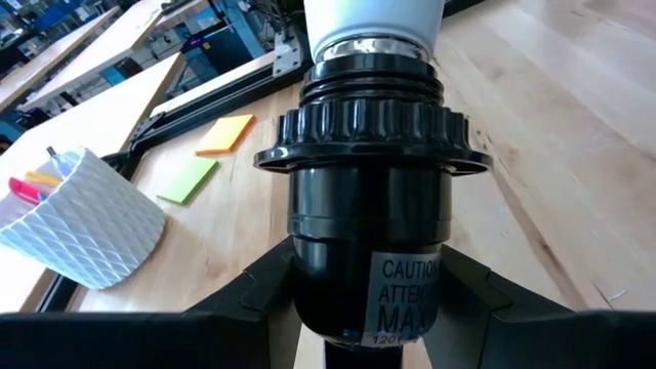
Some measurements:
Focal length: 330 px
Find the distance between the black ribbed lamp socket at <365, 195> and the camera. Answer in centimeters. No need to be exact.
7 cm
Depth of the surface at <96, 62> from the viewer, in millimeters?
1902 mm
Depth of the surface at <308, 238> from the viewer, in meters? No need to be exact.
0.07 m
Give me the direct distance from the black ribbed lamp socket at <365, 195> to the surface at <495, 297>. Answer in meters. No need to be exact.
0.03 m
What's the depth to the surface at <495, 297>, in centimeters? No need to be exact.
6 cm
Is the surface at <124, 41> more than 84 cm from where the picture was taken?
yes
